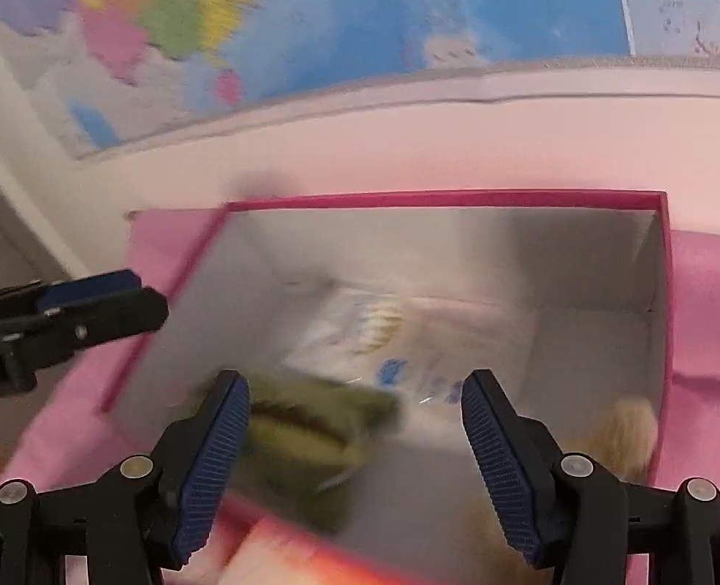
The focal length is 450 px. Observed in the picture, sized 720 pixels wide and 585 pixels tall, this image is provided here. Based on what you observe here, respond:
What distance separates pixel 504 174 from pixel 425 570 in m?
0.219

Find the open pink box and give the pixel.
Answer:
(664,304)

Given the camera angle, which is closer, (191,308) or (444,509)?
(444,509)

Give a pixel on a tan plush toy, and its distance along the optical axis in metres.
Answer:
(631, 436), 0.111 metres

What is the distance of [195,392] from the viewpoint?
29.9 centimetres

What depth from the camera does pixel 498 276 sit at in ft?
0.828

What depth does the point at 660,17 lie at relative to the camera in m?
0.130

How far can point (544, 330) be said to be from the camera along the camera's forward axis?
249mm

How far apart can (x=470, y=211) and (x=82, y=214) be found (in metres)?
0.890

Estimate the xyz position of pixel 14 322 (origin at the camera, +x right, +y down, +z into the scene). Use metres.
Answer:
(-0.121, 0.013, 0.125)

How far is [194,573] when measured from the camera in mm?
179

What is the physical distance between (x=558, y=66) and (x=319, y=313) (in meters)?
0.231

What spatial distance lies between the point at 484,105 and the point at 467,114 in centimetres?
1.3

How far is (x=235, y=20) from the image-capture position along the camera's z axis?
24.5 cm

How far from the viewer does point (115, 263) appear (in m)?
0.980

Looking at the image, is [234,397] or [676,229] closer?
[234,397]

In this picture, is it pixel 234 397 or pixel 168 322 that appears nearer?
pixel 234 397

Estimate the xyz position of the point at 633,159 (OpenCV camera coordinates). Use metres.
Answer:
(0.139, -0.065, 0.192)

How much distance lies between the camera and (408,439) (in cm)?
24.4
